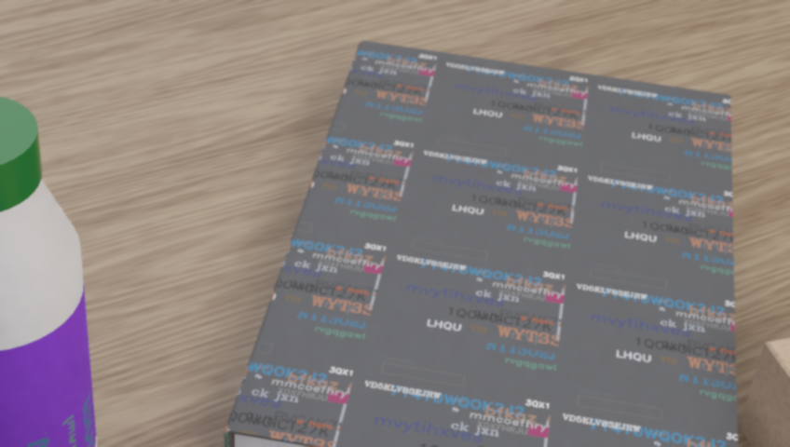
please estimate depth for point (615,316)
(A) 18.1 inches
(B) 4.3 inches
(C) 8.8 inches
A
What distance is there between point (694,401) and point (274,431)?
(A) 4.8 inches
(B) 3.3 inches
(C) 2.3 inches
A
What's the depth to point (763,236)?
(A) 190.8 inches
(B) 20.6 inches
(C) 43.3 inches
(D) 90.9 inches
B
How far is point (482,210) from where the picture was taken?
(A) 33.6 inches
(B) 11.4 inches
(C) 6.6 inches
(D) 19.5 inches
D
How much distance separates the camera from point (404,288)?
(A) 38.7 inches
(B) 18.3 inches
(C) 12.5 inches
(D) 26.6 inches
B
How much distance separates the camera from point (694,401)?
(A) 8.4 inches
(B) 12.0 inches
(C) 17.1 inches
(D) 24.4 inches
C
